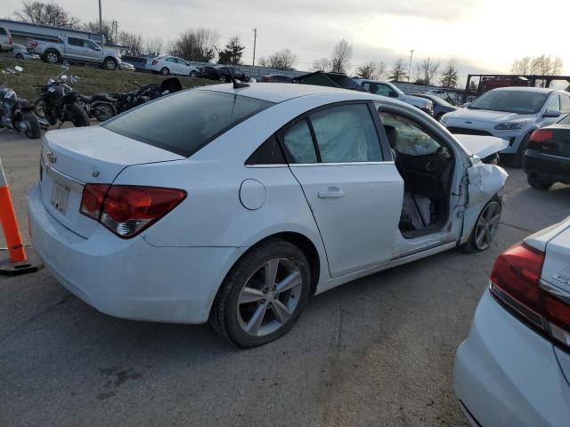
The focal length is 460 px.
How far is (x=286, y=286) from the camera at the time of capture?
283 cm

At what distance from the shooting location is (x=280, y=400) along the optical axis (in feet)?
7.84

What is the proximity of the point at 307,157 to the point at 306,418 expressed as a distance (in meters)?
1.50

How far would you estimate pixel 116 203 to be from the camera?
7.27 ft

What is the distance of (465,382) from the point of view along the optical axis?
1.87 metres

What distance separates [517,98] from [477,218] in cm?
772

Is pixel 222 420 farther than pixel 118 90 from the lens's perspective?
No

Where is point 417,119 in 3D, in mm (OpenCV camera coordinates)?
(1075, -764, 3727)

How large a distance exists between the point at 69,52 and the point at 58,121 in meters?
22.1

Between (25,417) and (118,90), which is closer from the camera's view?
(25,417)

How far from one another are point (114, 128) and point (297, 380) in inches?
80.0

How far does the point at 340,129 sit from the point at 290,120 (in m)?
0.48

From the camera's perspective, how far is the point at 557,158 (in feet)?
23.2

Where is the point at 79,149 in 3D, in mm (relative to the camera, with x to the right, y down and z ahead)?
(-1154, -358, 2576)

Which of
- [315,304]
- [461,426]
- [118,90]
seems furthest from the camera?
[118,90]

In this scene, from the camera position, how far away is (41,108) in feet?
34.7

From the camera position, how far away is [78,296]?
2.43 m

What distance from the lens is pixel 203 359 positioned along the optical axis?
2.68 m

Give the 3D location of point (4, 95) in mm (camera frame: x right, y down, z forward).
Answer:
(-5402, -2269, 8812)

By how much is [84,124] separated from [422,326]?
8.19 meters

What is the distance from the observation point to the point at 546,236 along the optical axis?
1.82 m

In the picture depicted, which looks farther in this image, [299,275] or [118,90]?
[118,90]

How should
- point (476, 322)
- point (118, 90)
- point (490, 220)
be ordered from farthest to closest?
point (118, 90) > point (490, 220) > point (476, 322)
